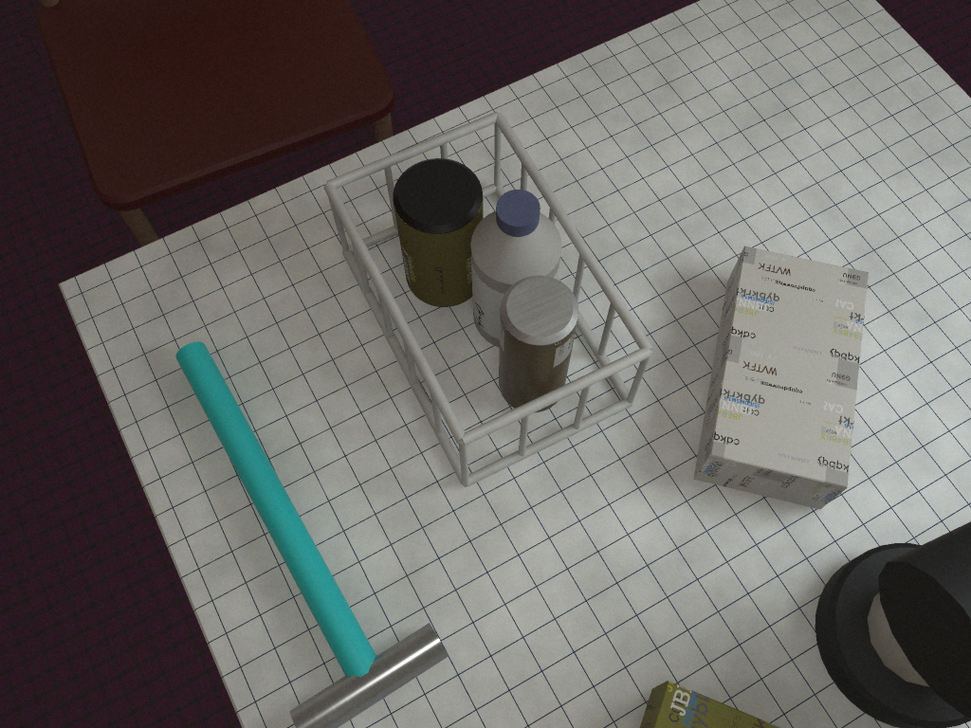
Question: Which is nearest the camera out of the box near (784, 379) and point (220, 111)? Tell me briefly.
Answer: Should be the box near (784, 379).

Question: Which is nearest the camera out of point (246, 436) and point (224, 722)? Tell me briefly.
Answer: Should be point (246, 436).

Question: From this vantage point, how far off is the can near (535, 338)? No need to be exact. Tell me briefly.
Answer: Close to 610 millimeters.

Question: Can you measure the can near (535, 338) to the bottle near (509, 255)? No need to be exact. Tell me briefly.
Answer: About 69 millimeters, straight-line.

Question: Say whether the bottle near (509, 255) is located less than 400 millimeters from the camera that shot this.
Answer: no

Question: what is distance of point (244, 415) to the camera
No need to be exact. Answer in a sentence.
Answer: It's 716 millimeters away.

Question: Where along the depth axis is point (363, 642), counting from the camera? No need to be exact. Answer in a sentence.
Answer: It's roughly 639 millimeters from the lens.

